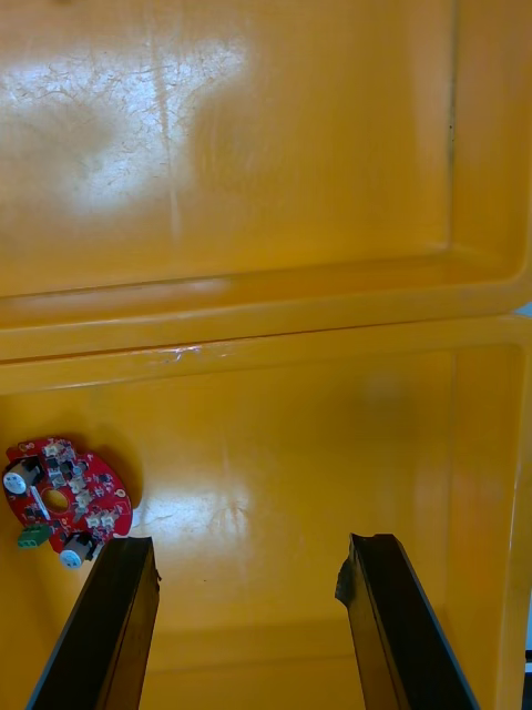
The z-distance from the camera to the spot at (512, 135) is 18.3 centimetres.
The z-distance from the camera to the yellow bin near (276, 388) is 27.2 centimetres.
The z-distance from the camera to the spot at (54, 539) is 29.4 centimetres.
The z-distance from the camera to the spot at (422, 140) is 23.0 centimetres.
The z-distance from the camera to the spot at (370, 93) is 22.4 centimetres.
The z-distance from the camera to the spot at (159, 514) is 29.9 centimetres.
